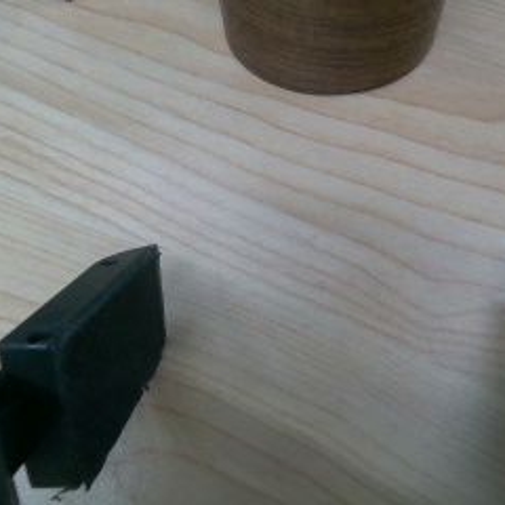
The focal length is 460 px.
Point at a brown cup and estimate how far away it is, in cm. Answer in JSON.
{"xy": [322, 47], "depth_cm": 12.1}
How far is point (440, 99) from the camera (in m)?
0.136
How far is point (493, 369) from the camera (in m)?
0.100
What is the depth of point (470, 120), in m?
0.132
